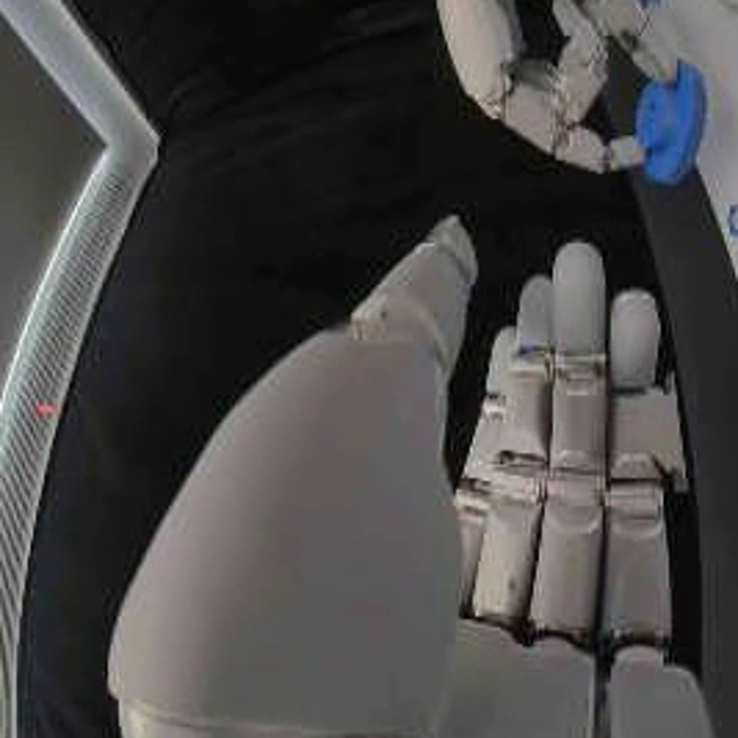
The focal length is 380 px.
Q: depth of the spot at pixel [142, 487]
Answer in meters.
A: Its depth is about 0.805 meters.
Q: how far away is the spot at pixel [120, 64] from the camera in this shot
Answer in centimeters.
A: The camera is 118.0 centimeters from the spot at pixel [120, 64].
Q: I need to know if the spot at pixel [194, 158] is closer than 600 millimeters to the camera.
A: No.
